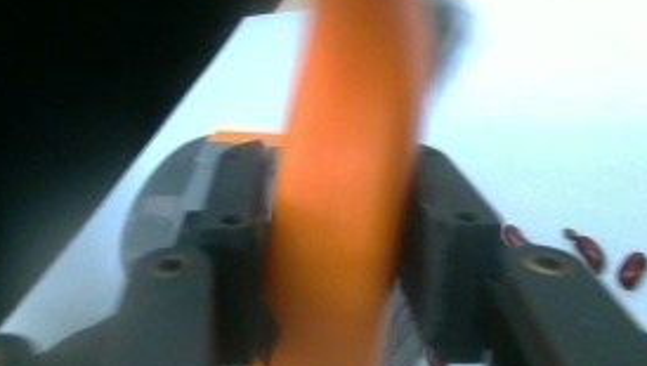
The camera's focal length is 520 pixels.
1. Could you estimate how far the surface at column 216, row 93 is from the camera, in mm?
470
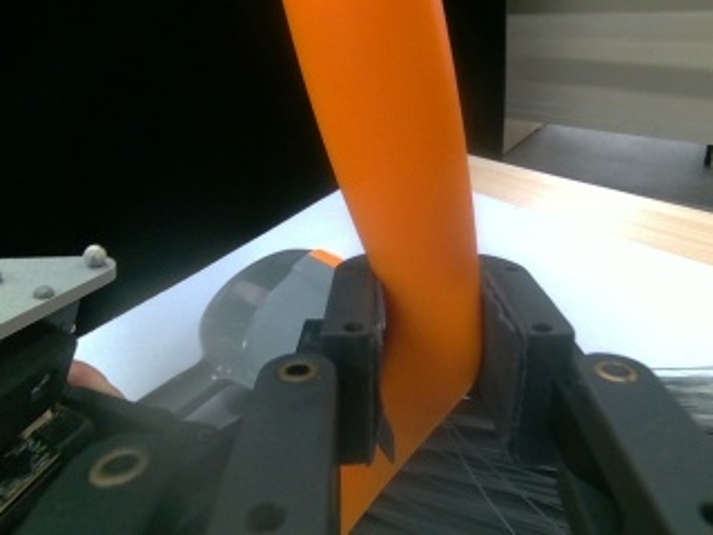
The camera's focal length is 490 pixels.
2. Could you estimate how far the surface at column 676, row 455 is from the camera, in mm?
51
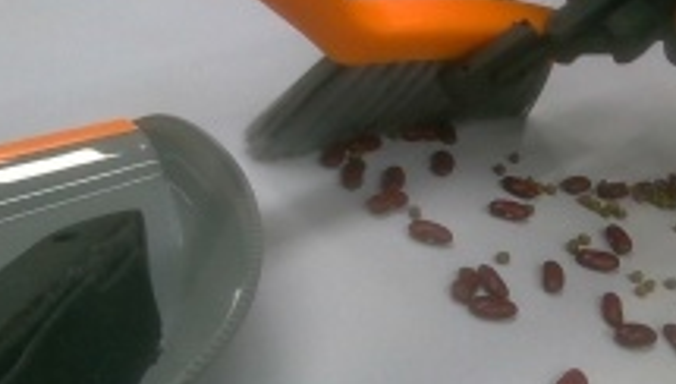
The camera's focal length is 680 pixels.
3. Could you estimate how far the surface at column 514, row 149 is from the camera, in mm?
307
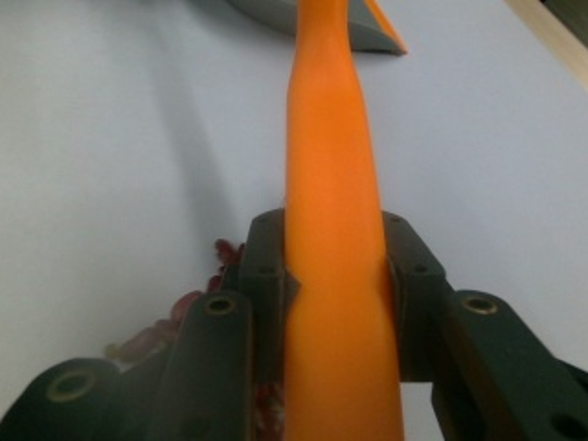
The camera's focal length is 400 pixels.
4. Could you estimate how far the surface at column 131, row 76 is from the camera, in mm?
229
